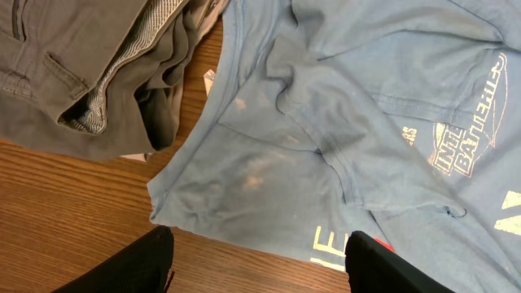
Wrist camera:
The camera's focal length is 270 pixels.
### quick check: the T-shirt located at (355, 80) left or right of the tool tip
right

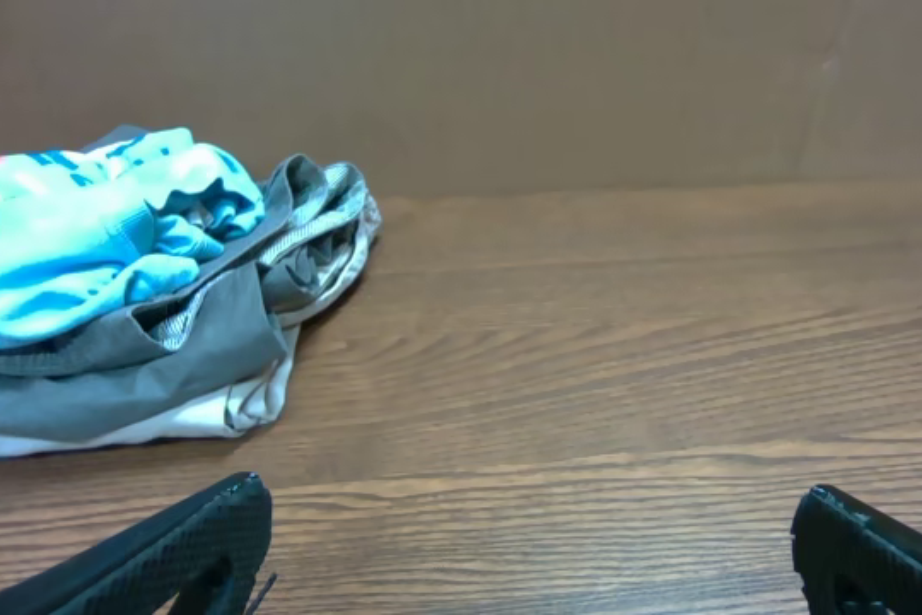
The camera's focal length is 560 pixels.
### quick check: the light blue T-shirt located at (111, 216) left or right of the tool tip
left

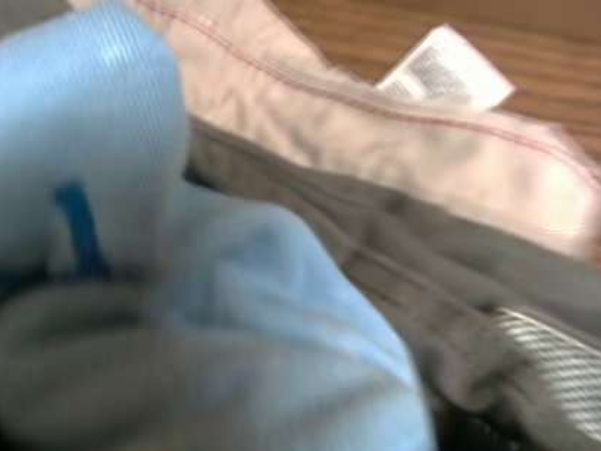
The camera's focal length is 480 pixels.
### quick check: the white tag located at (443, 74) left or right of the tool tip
right

